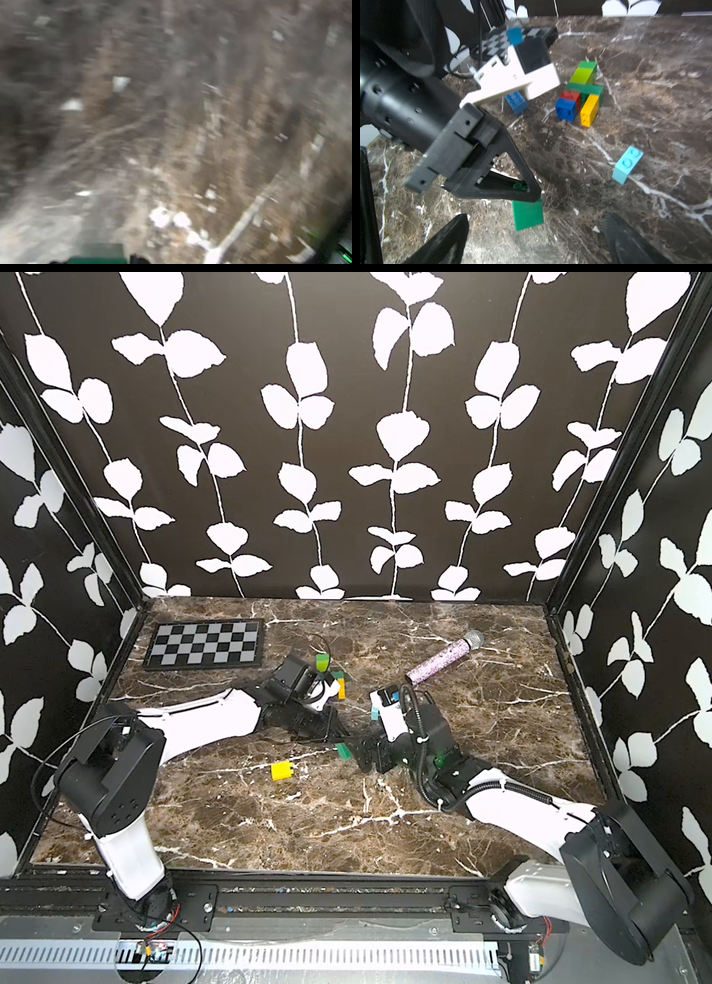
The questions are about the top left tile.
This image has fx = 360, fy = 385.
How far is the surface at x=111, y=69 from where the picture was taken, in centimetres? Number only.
16.0
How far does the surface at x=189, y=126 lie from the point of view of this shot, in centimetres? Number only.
21.6
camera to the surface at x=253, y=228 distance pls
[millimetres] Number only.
311
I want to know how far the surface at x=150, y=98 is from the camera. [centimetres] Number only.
18.6
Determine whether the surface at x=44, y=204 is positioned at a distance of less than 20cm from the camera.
Yes
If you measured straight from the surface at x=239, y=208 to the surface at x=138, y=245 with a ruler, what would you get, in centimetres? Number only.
10.4
